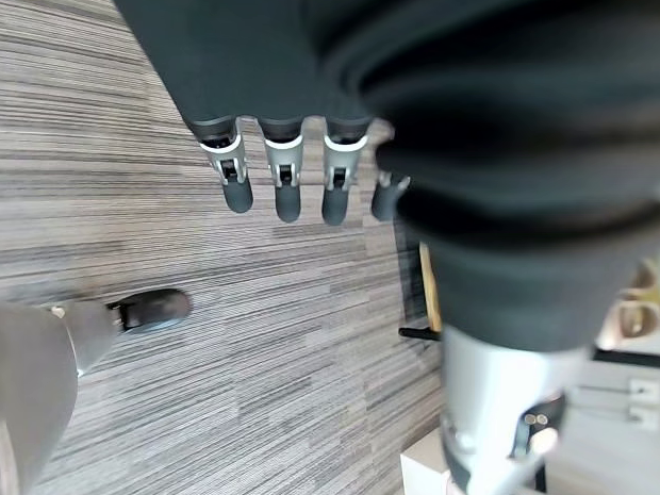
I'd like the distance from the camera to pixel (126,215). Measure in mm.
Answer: 575 millimetres
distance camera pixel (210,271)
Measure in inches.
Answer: 25.9 inches
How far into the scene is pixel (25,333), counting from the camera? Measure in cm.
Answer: 22.8 centimetres
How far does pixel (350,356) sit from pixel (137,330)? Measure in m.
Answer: 0.514 metres
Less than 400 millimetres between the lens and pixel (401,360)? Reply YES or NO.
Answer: NO
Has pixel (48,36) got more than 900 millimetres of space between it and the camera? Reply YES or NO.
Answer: NO
